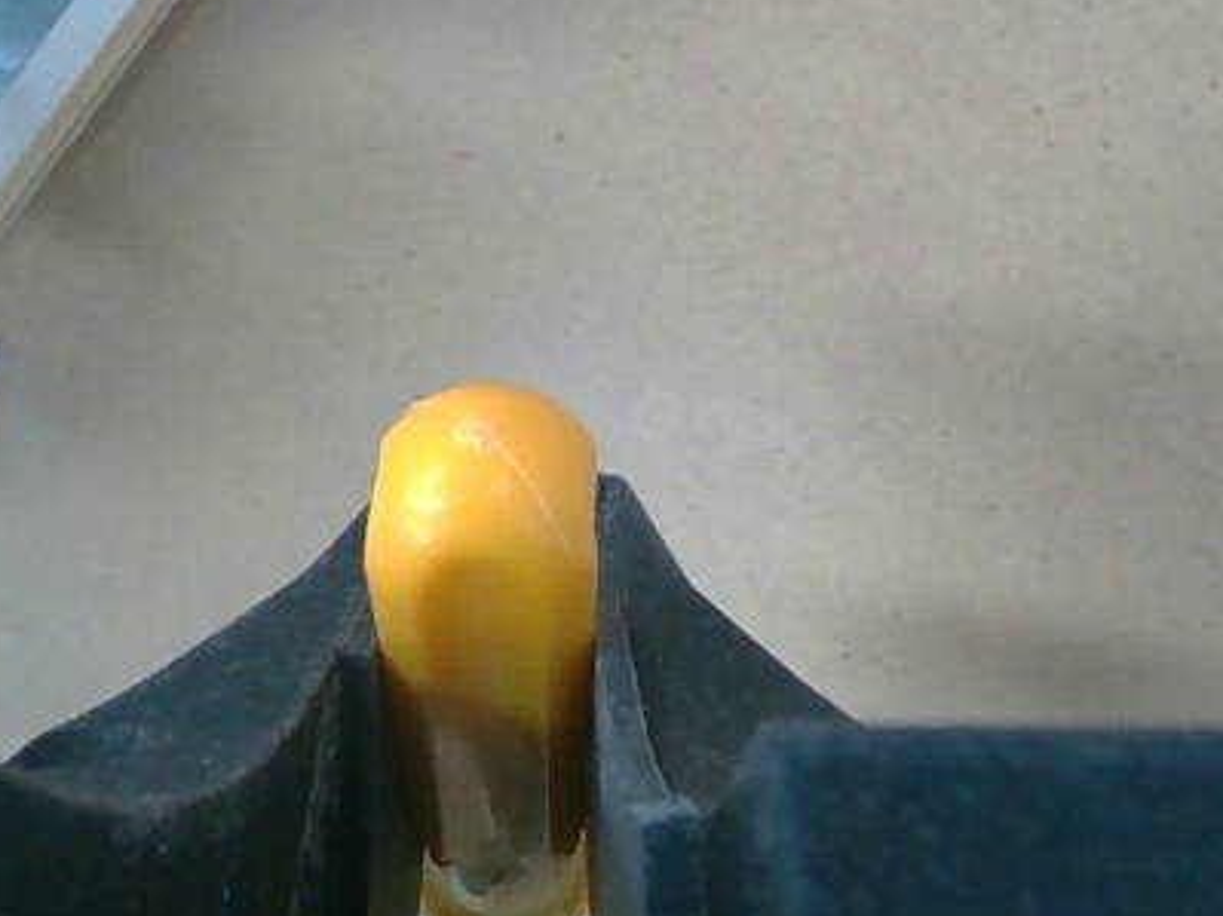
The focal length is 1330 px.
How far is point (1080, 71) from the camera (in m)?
0.232
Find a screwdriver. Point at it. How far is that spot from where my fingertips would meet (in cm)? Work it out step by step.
Where the fingertips would meet: at (512, 504), depth ~ 14.9 cm
Screwdriver: at (479, 559), depth ~ 8.8 cm
Ahead = object depth - fingertip depth = 8.8 - 14.9 = -6.1 cm
Right of the fingertips ~ 0.0 cm
Down from the fingertips ~ -0.4 cm
Straight-line distance = sqrt(ahead**2 + right**2 + down**2) = sqrt((-6.1)**2 + 0.0**2 + (-0.4)**2) = 6.1 cm
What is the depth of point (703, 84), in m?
0.255
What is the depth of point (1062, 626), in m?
0.220
